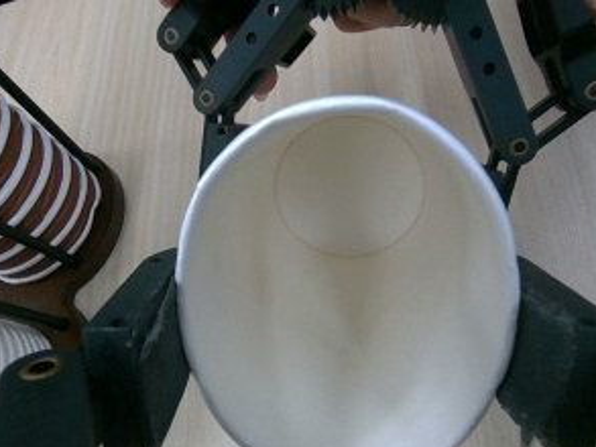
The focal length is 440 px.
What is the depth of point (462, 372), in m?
0.085
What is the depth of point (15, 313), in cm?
21.7
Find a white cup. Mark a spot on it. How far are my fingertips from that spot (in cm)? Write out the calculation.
Where the fingertips would meet: pixel (332, 273), depth ≈ 11.4 cm
White cup: pixel (346, 279), depth ≈ 12.4 cm
Ahead = object depth − fingertip depth = 12.4 − 11.4 = 1.0 cm
Right of the fingertips ≈ 0.5 cm
Down from the fingertips ≈ 0.2 cm
Total distance = √(ahead² + right² + down²) = √(1.0² + 0.5² + 0.2²) = 1.1 cm
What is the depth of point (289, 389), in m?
0.092
